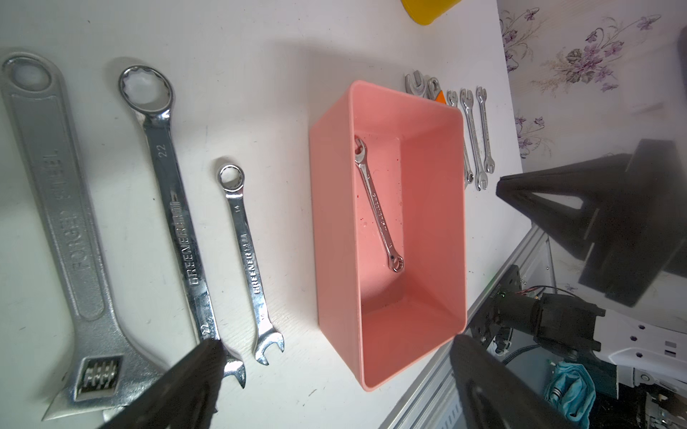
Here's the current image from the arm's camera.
will need to grip the pink storage box at x=390, y=315, how wide is it
Reply in plain English. 166 millimetres, roughly.
closer one? the long slim wrench at x=268, y=337 / the small wrench at x=394, y=260
Reply in plain English. The long slim wrench, I think.
Which of the large steel adjustable wrench at x=113, y=373 or the pink storage box at x=390, y=315 is the shorter distance from the camera? Reply in plain English. Looks like the large steel adjustable wrench.
